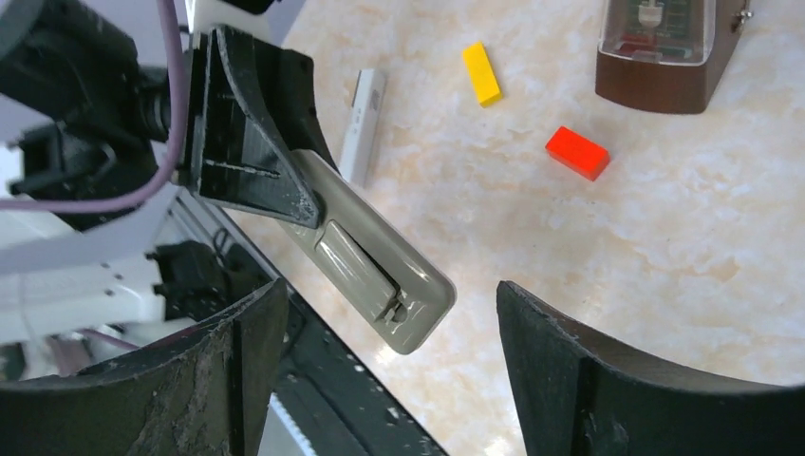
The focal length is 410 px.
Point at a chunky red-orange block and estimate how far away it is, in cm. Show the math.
Pixel: (577, 152)
Edge pixels: (553, 137), (604, 168)
Size in the image = √((604 − 553)² + (168 − 137)²) = 60 px
Real size ≈ 5.3 cm
Depth = focal length × real size ÷ size in the image = 410 × 5.3 ÷ 60 = 36.2 cm
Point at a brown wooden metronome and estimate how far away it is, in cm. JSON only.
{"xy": [669, 38], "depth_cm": 29.5}
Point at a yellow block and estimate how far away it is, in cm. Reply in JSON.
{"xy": [477, 61], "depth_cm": 45.8}
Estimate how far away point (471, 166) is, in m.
0.450
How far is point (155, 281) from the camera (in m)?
0.436
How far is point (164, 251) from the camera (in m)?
0.467
